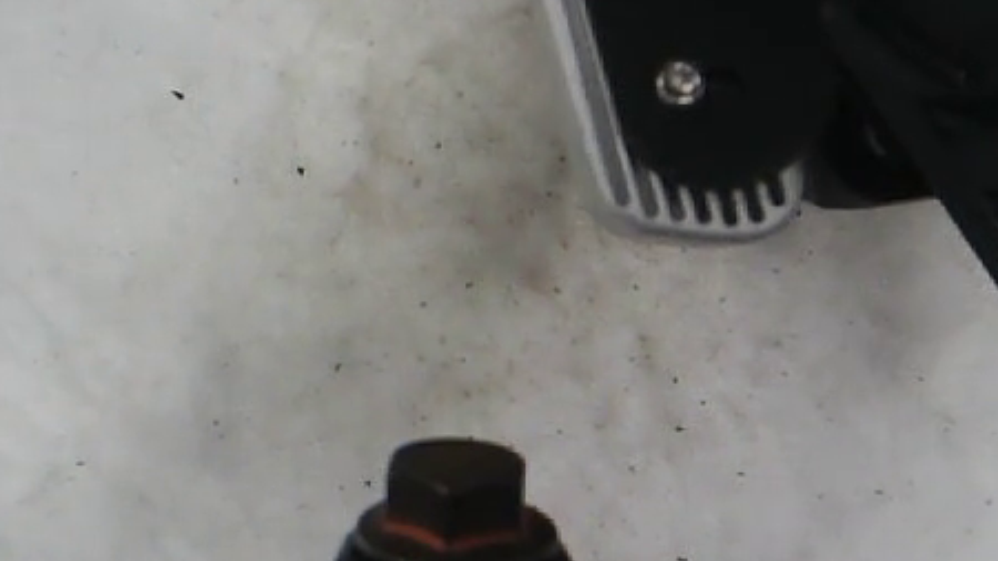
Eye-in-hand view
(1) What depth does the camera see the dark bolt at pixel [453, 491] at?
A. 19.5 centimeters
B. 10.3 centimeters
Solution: B.
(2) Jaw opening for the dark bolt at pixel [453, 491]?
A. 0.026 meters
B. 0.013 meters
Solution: B.
